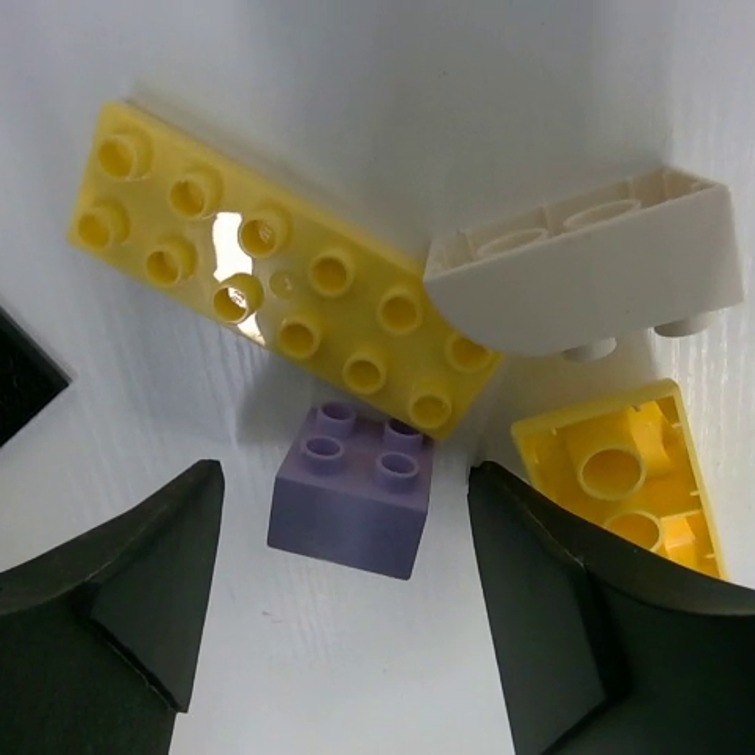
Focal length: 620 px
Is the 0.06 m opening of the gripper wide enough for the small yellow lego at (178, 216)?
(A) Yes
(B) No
A
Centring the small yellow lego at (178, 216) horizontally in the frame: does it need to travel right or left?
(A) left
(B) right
B
